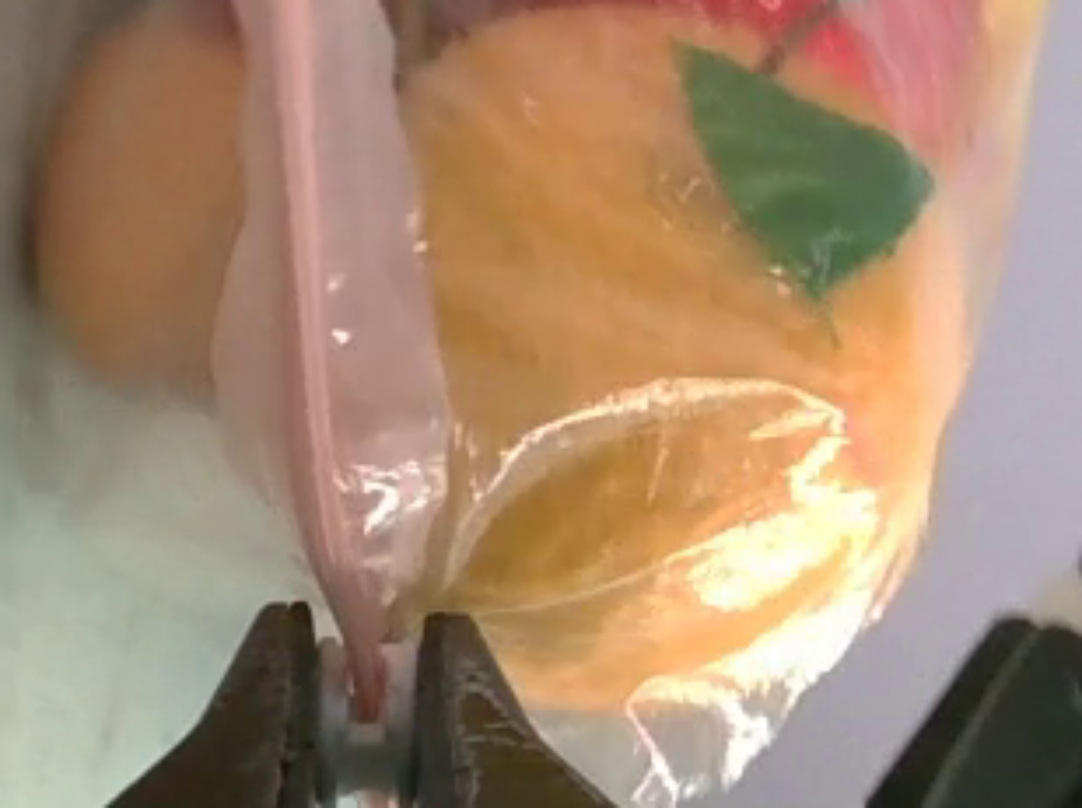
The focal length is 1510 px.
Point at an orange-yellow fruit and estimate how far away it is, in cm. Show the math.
Pixel: (698, 414)
Edge pixels: (673, 17), (709, 673)
Size in the image = √((709 - 673)² + (673 - 17)²) = 657 px
Physical size ≈ 7.0 cm
Distance = focal length · physical size / size in the image = 1510 · 7.0 / 657 = 16.1 cm
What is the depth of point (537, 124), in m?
0.148
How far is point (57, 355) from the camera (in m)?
0.177
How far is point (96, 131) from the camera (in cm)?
16.1
